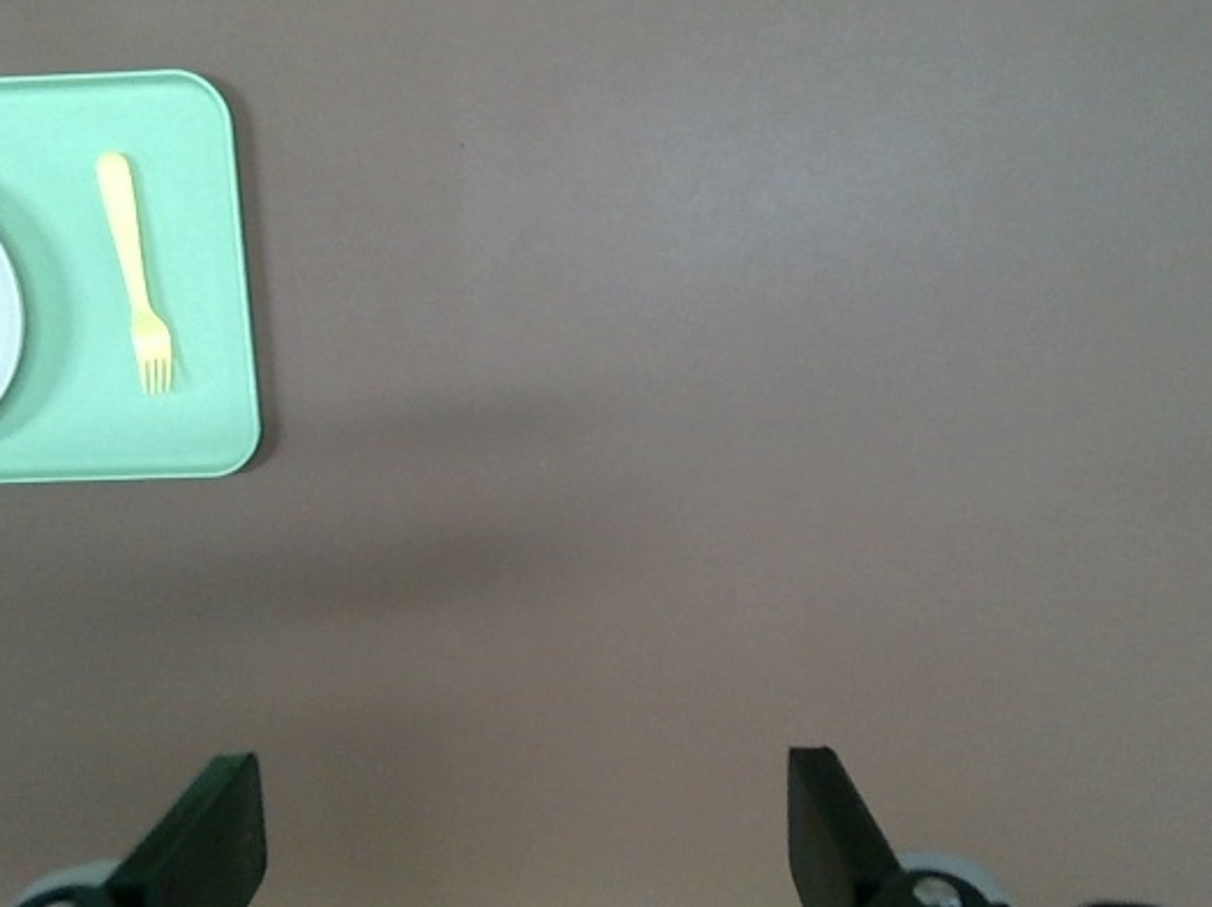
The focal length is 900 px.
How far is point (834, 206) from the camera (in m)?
0.578
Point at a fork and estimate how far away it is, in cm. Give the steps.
Position in the image: (114, 178)
Endpoints: (112, 154), (162, 391)
Span in the image = sqrt((162 - 112)**2 + (391 - 154)**2) = 242 px
Real span ~ 15.8 cm
Depth = focal length * real span / span in the image = 900 * 15.8 / 242 = 58.8 cm
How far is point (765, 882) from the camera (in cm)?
66.0
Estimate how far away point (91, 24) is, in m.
0.571
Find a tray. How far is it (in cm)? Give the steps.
Position in the image: (17, 144)
Endpoints: (39, 77), (51, 481)
Span in the image = sqrt((51 - 39)**2 + (481 - 77)**2) = 404 px
Real span ~ 26.8 cm
Depth = focal length * real span / span in the image = 900 * 26.8 / 404 = 59.7 cm
